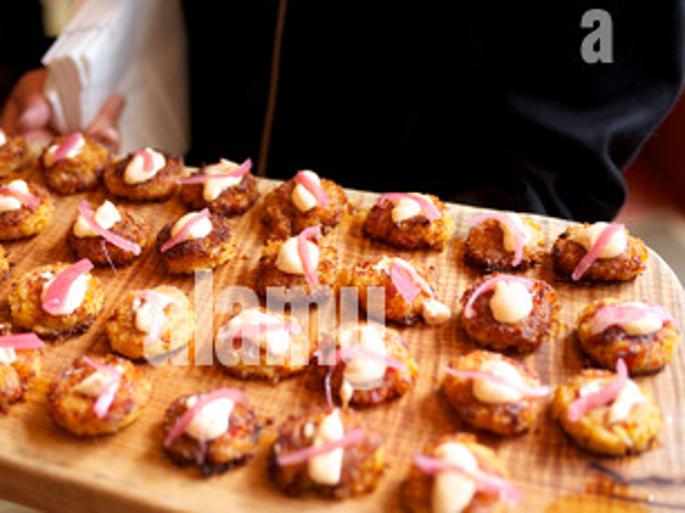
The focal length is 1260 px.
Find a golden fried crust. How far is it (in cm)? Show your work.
Pixel: (480, 502)
Endpoints: (401, 487), (509, 505)
Size in pixels = sqrt((509 - 401)^2 + (505 - 487)^2) = 109 px
Real size ≈ 4.8 cm
Depth = focal length * real size / size in pixels = 1260 * 4.8 / 109 = 55.5 cm
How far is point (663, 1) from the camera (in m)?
0.634
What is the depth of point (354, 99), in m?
0.703
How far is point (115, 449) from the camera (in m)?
0.597
